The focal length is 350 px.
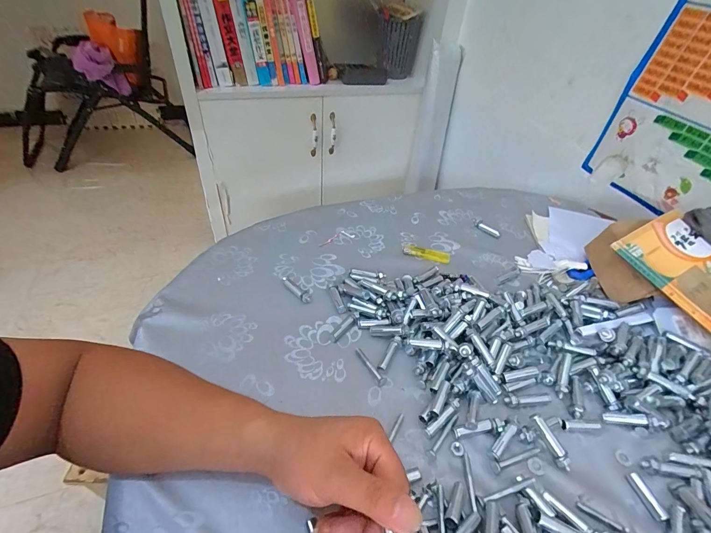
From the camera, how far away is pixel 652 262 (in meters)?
0.499

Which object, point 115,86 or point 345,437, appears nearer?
point 345,437

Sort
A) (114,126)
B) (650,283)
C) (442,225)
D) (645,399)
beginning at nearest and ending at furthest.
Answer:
(645,399)
(650,283)
(442,225)
(114,126)

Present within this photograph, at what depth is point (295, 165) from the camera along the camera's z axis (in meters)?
1.222

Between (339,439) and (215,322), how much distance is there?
257 millimetres

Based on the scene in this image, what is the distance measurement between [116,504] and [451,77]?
1290 mm

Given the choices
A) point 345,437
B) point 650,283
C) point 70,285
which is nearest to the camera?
point 345,437

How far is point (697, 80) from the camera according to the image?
0.567m

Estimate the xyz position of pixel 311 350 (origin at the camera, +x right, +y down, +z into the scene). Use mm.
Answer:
(-54, 103, 426)

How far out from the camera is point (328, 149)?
1184 millimetres

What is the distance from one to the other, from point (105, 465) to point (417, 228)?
523 millimetres

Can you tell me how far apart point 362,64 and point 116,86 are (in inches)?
54.38

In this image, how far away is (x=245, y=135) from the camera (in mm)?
1104

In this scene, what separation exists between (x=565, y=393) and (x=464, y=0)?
1169mm

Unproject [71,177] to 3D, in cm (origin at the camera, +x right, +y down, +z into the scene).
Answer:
(-159.5, -50.0, 195.1)

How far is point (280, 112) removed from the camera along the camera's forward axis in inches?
40.32

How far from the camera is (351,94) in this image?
1.113 meters

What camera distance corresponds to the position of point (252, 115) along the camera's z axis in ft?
3.360

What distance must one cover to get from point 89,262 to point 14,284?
0.248 m

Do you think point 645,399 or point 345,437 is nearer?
point 345,437

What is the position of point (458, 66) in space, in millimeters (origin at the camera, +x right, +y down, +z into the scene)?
(334, -645, 1120)

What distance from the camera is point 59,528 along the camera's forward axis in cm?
87.1

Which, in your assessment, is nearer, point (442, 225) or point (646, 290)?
point (646, 290)
